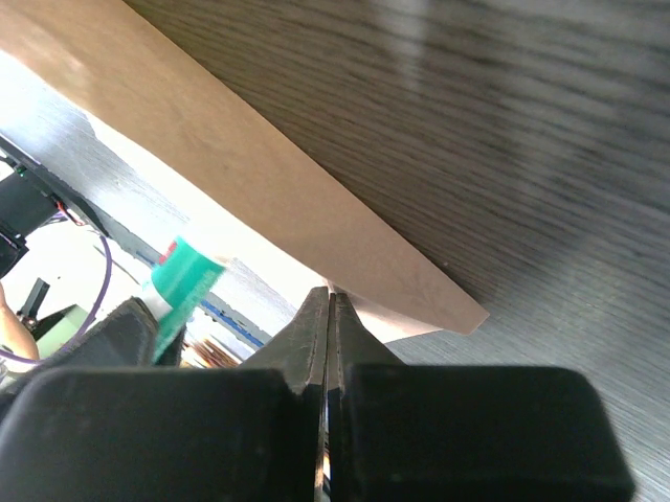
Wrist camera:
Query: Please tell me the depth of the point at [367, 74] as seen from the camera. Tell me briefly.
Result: It's 6.6 cm away.
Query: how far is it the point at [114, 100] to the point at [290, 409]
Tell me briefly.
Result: It comes to 8.0 cm.
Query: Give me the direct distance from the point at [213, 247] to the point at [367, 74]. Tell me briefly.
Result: About 8.5 cm.
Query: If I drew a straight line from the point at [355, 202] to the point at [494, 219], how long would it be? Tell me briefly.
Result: The distance is about 3.2 cm.
